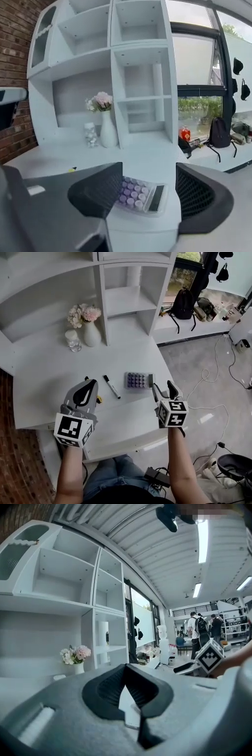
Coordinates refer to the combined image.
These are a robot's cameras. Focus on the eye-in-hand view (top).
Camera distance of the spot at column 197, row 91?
Close to 32.8 in.
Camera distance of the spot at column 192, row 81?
Close to 37.2 in.
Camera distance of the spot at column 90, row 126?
Close to 21.1 in.
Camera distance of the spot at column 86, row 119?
Close to 34.6 in.
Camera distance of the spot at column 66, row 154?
Close to 20.6 in.
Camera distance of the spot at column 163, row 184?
Close to 9.5 in.
